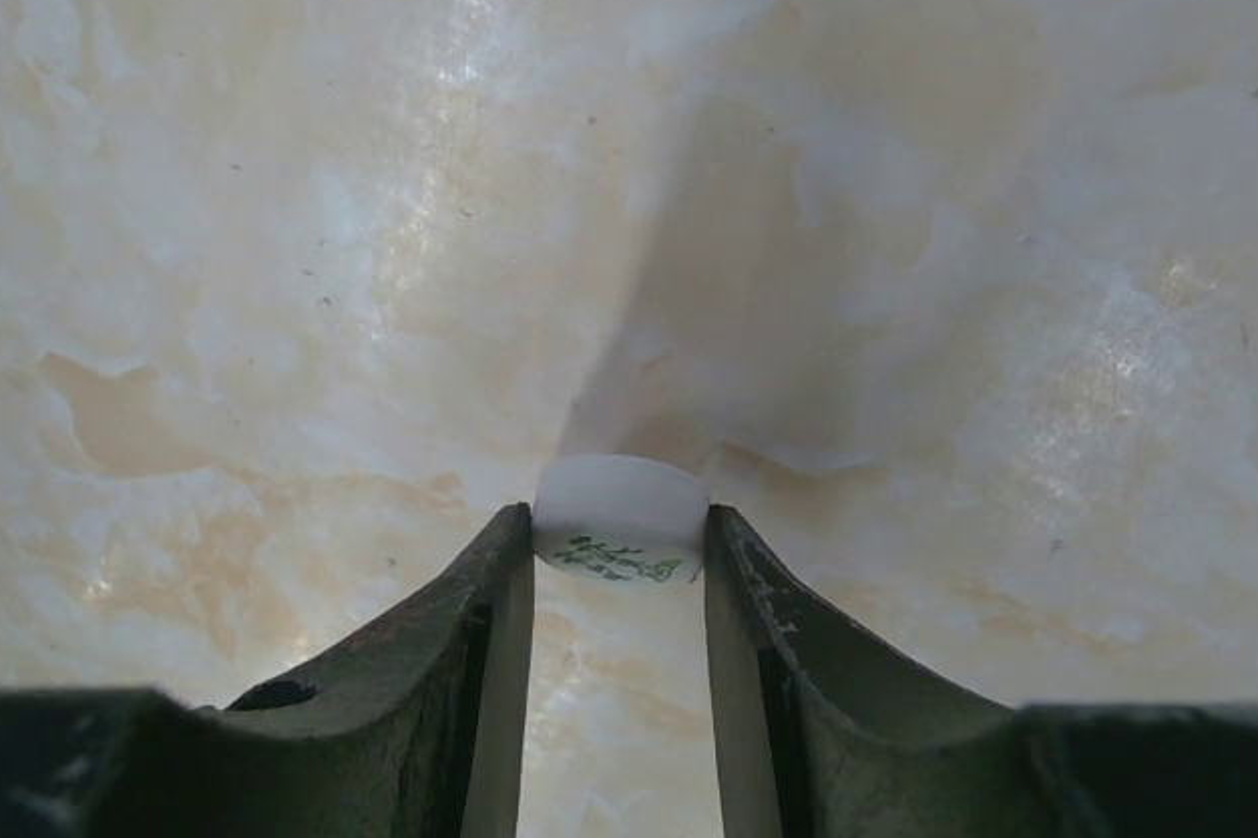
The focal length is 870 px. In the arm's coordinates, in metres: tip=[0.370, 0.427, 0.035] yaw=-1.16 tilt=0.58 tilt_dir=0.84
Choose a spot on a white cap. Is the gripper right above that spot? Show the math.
White cap: pixel (617, 507)
Where the gripper would land: (622, 513)
Gap right in the image ≈ 0.003 m
Gap up in the image ≈ 0.007 m
Image right, in the arm's axes = (cos(yaw), sin(yaw)) = (cos(-1.16), sin(-1.16)) = (0.399, -0.917)
Image up, in the arm's axes = (-sin(yaw), cos(yaw)) = (0.917, 0.399)
Move = gap right × image right + gap up × image up = 0.003 × (0.399, -0.917) + 0.007 × (0.917, 0.399) = (0.008, 0.000) m
Target = tip + move = (0.370, 0.427) + (0.008, 0.000) = (0.378, 0.427) m
Length of the move = √(0.008² + 0.000²) = 0.008 m
Lined up (within 0.02 m)? 0.008 < 0.02, so yes
